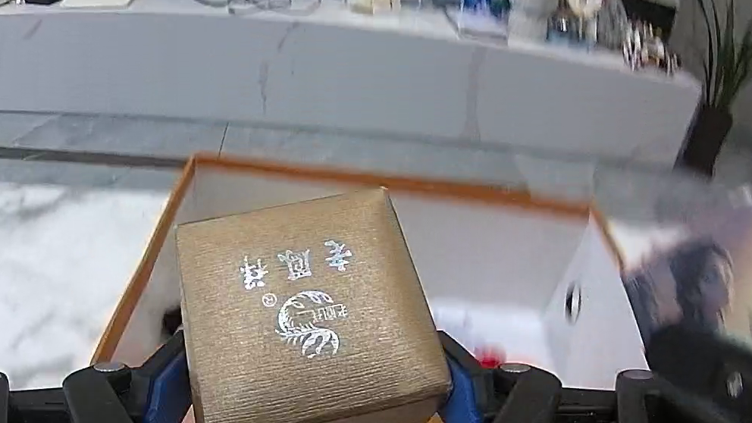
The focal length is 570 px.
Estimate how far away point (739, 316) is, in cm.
12.8
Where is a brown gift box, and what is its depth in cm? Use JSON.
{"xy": [314, 349], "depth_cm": 11.6}
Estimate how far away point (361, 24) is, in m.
1.38
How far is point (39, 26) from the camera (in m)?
1.32
